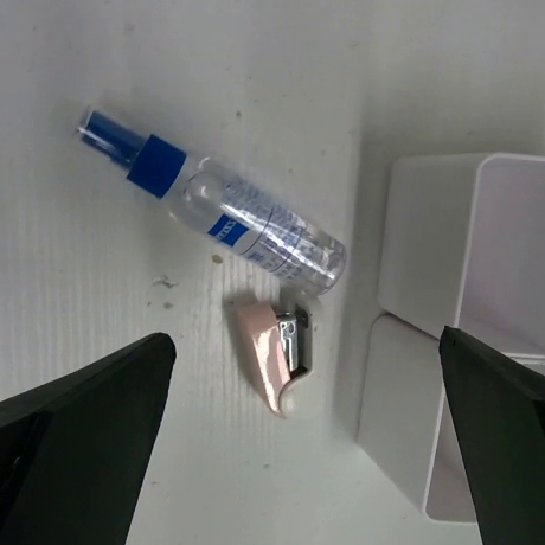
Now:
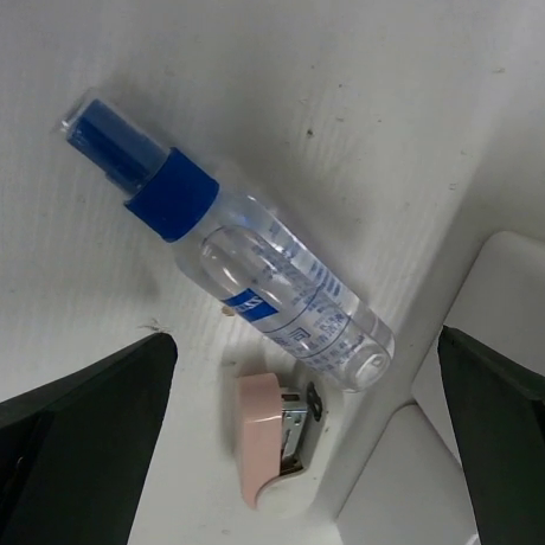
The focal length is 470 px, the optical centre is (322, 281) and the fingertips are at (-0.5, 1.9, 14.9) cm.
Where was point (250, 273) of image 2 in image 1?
[222, 204]
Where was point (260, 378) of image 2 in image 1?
[254, 304]
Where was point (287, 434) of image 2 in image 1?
[287, 343]
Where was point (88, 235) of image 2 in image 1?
[105, 221]
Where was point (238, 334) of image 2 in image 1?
[230, 278]
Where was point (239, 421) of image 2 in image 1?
[249, 346]
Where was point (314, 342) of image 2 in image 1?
[282, 249]
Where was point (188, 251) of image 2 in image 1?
[176, 201]
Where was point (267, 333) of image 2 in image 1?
[246, 253]
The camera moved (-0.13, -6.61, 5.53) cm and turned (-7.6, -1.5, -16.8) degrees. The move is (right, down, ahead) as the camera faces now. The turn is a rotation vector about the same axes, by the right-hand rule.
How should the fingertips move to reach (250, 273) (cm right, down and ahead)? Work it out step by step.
Match in image 1: (222, 204)
Lens distortion: small
Without the rotation = (222, 204) rotated by (7.6, 1.5, 16.8) degrees = (268, 115)
Parallax in y = 115 - 273 = -158 px
Pixels from centre = 115 - 281 = -166 px
Depth = (focal length * move down - pixels from centre * move ahead) / parallax = (470 * (-6.61) - (-166) * 5.53) / (-158) = (-3106.7 - (-917.98)) / (-158) = -2188.72 / (-158) = 13.9 cm
Right of the camera = (x - centre x) * depth / focal length = (250 - 322) * 13.9 / 470 = -2.1 cm
Down from the camera = (y - centre y) * depth / focal length = (273 - 281) * 13.9 / 470 = -0.2 cm
From the fingertips = (right, down, depth) - fingertips = (-2.1, -0.2, 13.9) - (-0.5, 1.9, 14.9) = (-1.6, -2.1, -1.0) cm
Would closing now pinch that exact spot? no
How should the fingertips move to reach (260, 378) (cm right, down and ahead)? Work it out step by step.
Match in image 1: (254, 304)
Lens distortion: small
Without the rotation = (254, 304) rotated by (7.6, 1.5, 16.8) degrees = (271, 224)
Parallax in y = 224 - 378 = -154 px
Pixels from centre = 224 - 281 = -57 px
Depth = (focal length * move down - pixels from centre * move ahead) / parallax = (470 * (-6.61) - (-57) * 5.53) / (-154) = (-3106.7 - (-315.21)) / (-154) = -2791.49 / (-154) = 18.1 cm
Right of the camera = (x - centre x) * depth / focal length = (260 - 322) * 18.1 / 470 = -2.4 cm
Down from the camera = (y - centre y) * depth / focal length = (378 - 281) * 18.1 / 470 = 3.7 cm
From the fingertips = (right, down, depth) - fingertips = (-2.4, 3.7, 18.1) - (-0.5, 1.9, 14.9) = (-1.9, 1.8, 3.2) cm
Would closing now pinch that exact spot? no
